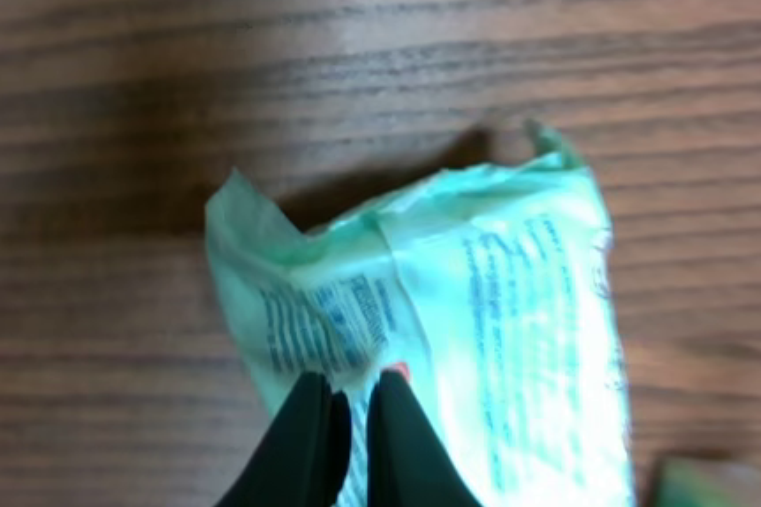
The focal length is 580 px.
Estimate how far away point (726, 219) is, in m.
0.143
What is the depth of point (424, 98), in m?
0.126
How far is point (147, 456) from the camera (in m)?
0.132
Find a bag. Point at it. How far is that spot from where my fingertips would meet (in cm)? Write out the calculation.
Where the fingertips would meet: at (331, 404), depth: about 9.5 cm
Bag: at (444, 288), depth: about 10.3 cm
Ahead = object depth - fingertip depth = 10.3 - 9.5 = 0.8 cm
Right of the fingertips: about 2.0 cm
Down from the fingertips: about -1.8 cm
Total distance = sqrt(ahead^2 + right^2 + down^2) = sqrt(0.8^2 + 2.0^2 + (-1.8)^2) = 2.8 cm
